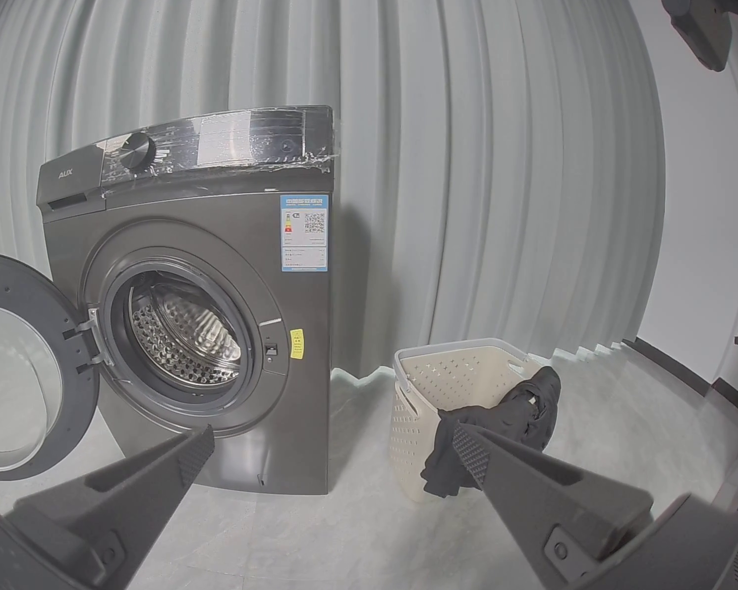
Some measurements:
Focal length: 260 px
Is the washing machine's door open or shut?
The washing machine's door is wide open.
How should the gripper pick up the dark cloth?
Pinch a thick fold of the cloth and lift it slowly so it doesn't snag on the basket's rim.
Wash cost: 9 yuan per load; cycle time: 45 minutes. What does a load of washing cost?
9 yuan
How far is the surface at x=337, y=490 from where the picture was taken (m)?
0.595m
Which of the surface at x=272, y=149 and the steel drum at x=184, y=326 is at the front, depth-wise?
the surface at x=272, y=149
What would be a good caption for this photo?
A gripper faces a dark front-loading washing machine and a cream laundry basket with a black garment hanging over its edge.
